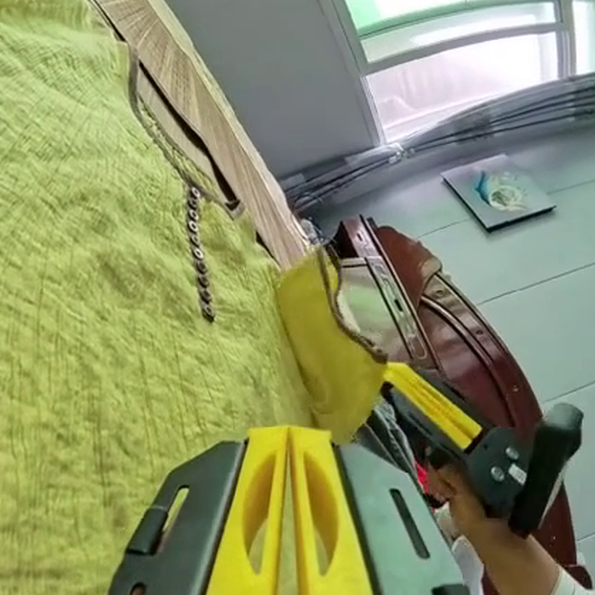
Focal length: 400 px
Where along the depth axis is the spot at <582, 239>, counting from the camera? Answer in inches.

79.5 in.

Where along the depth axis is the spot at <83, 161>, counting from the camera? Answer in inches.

9.7 in.

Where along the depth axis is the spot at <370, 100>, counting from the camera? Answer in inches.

92.9 in.

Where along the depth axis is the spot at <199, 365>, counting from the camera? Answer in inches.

10.9 in.

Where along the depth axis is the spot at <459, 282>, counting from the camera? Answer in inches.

84.6 in.

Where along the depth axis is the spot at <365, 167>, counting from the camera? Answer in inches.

102.0 in.

